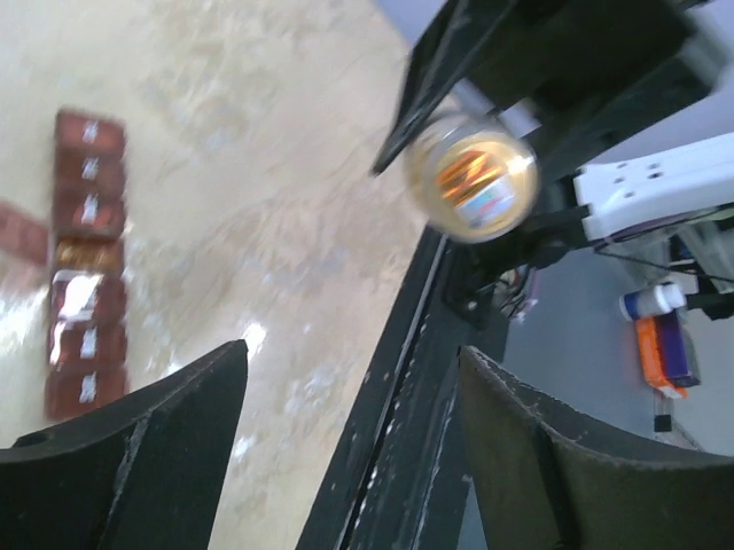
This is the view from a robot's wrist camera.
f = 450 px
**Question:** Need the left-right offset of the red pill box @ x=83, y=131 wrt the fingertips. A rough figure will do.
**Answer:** Left by 7 inches.

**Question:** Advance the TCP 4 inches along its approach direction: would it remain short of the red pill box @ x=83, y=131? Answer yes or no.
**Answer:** Yes.

